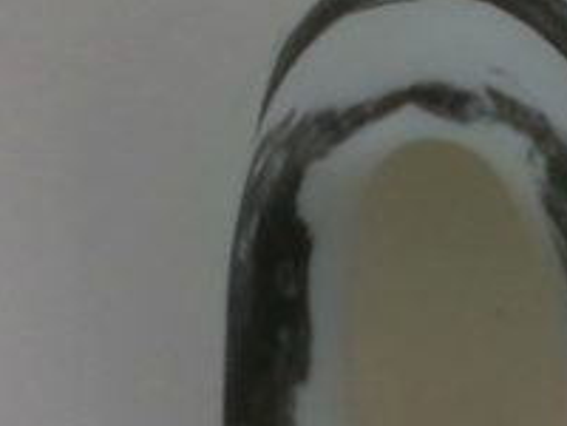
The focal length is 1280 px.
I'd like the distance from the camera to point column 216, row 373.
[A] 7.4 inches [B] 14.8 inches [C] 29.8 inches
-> A
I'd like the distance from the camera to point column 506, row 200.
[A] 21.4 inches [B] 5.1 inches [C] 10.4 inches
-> B
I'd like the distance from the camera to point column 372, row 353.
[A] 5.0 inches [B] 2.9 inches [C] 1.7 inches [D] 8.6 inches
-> A
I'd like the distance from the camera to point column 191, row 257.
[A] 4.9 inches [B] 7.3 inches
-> B
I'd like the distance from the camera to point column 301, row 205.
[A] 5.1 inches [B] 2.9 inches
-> A
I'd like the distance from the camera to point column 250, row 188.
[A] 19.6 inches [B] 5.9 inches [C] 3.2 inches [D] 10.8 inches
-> B
